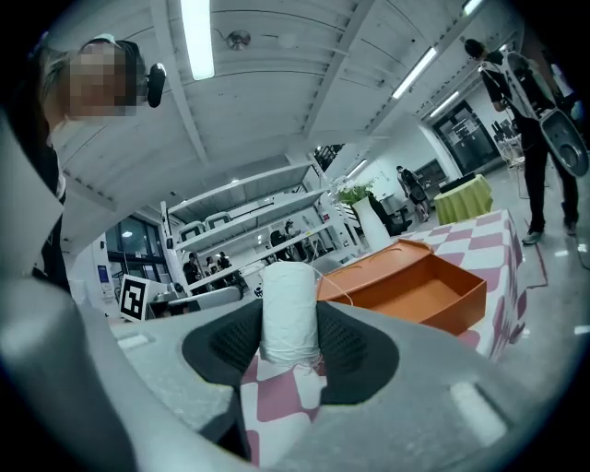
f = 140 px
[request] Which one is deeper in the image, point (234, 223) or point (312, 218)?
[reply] Point (312, 218)
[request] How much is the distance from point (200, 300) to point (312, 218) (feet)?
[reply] 15.4 feet
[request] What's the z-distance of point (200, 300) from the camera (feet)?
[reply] 0.5 feet
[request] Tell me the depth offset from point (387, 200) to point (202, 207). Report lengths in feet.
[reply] -9.4 feet
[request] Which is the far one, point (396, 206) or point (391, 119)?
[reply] Point (396, 206)
